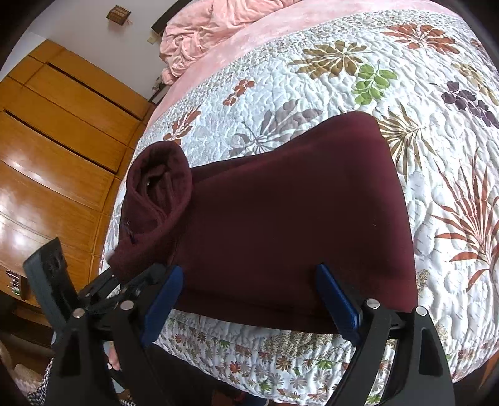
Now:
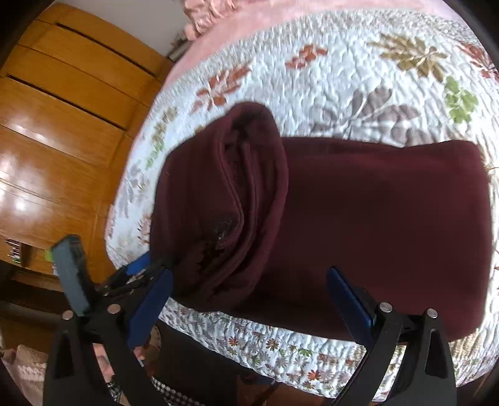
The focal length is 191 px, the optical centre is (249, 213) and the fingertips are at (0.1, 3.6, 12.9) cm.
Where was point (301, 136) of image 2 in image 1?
[217, 162]
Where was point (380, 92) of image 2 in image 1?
[287, 106]
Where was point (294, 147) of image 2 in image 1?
[206, 171]
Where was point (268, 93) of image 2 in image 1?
[208, 130]
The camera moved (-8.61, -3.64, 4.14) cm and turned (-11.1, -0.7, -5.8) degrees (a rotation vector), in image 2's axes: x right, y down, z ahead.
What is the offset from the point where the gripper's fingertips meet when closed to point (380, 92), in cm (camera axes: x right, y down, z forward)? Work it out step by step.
Same point in image 1: (287, 106)
Lens distortion: too large to triangulate
Depth by eye ≈ 15.5 cm
Right of the camera ≈ 15.8 cm
Down from the camera ≈ -14.5 cm
From the fingertips = (right, down, depth) − fingertips = (15.8, -14.5, 15.5) − (0.1, 3.6, 12.9) = (15.7, -18.1, 2.6) cm
If I closed now, would that point be between the fingertips? no
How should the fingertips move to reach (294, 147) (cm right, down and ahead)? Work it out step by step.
Same point in image 1: (206, 171)
Lens distortion: small
Corrected for the turn = (206, 171) rotated by (11.1, 0.7, 5.8) degrees = (212, 126)
Parallax in x = 212 − 294 = -82 px
Pixels from centre = 212 − 249 = -37 px
Depth = (focal length × move right − pixels from centre × move ahead) / parallax = (191 × (-8.61) − (-37) × 4.14) / (-82) = (-1644.51 − (-153.18)) / (-82) = -1491.33 / (-82) = 18.2 cm
Right of the camera ≈ 4.6 cm
Down from the camera ≈ -6.6 cm
From the fingertips = (right, down, depth) − fingertips = (4.6, -6.6, 18.2) − (0.1, 3.6, 12.9) = (4.5, -10.2, 5.3) cm
If I closed now, would that point be between the fingertips? no
